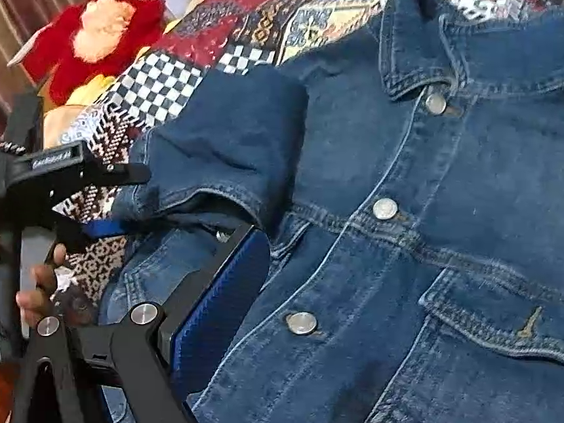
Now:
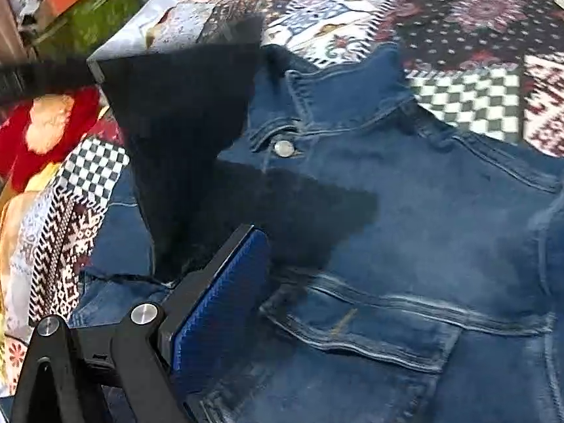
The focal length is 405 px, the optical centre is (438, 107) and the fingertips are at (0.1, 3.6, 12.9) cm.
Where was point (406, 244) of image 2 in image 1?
out of view
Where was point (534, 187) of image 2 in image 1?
out of view
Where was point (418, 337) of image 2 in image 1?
out of view
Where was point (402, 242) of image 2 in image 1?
out of view
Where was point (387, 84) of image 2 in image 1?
[563, 53]
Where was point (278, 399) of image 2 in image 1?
[464, 417]
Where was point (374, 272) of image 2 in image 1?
[549, 263]
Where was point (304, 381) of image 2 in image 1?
[489, 393]
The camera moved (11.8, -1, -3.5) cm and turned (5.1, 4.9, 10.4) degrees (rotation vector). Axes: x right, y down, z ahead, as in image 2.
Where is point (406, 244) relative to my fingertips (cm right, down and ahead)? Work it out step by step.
Match in image 1: out of view, so can't triangulate
Estimated depth ≈ 28.0 cm
Right of the camera ≈ -2.3 cm
Down from the camera ≈ 9.9 cm
Offset = (right, down, depth) − fingertips = (-2.3, 9.9, 28.0) − (0.1, 3.6, 12.9) = (-2.4, 6.3, 15.1) cm
Would closing now pinch that exact spot? no
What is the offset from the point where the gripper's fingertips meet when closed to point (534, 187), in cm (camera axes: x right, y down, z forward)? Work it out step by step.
Match in image 1: out of view, so can't triangulate
Estimated depth ≈ 28.9 cm
Right of the camera ≈ 7.1 cm
Down from the camera ≈ 5.9 cm
Offset = (right, down, depth) − fingertips = (7.1, 5.9, 28.9) − (0.1, 3.6, 12.9) = (7.0, 2.3, 16.0) cm
Would closing now pinch that exact spot? no
